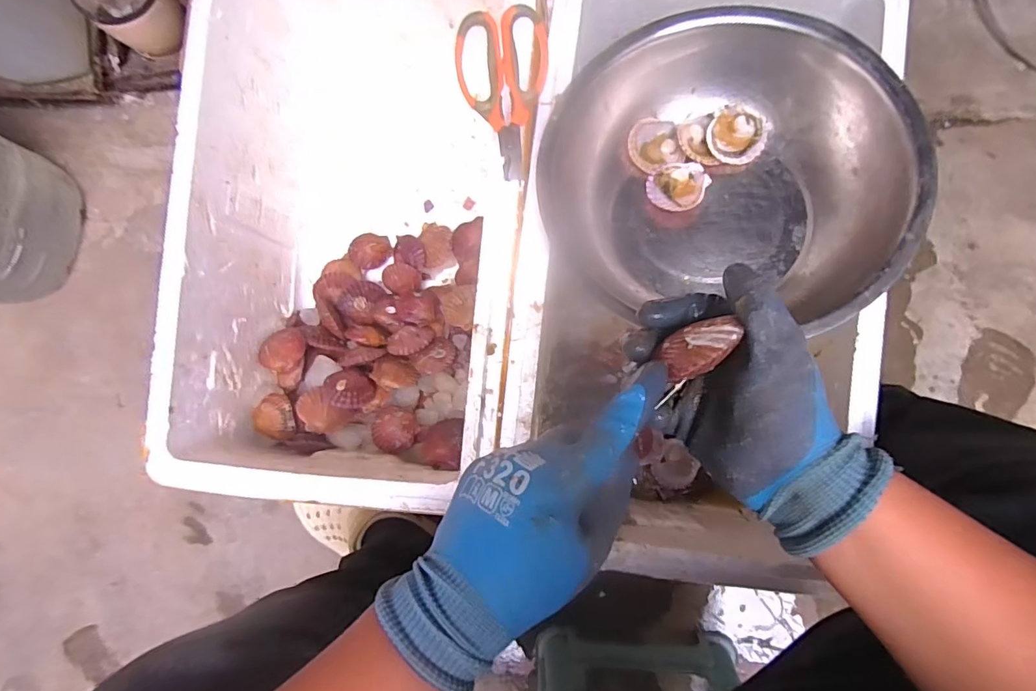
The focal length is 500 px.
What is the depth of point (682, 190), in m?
0.596
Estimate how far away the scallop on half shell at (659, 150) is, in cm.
62.4
